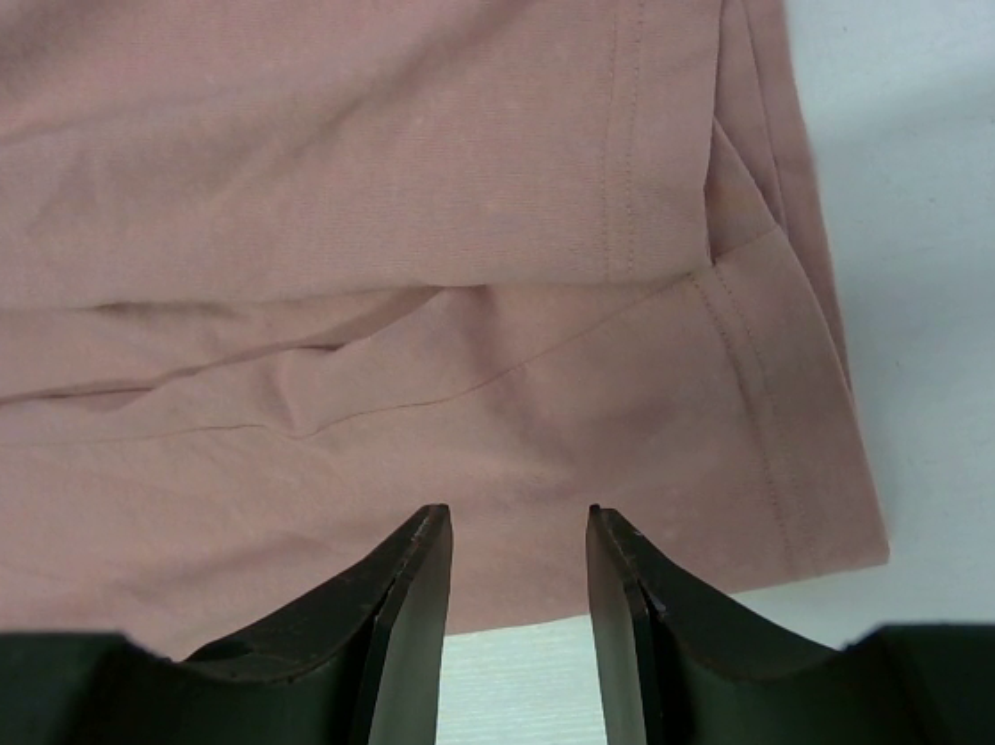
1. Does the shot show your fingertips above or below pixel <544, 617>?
Above
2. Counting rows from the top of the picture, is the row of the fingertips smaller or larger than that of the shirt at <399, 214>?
Larger
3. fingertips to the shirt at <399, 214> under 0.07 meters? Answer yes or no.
No
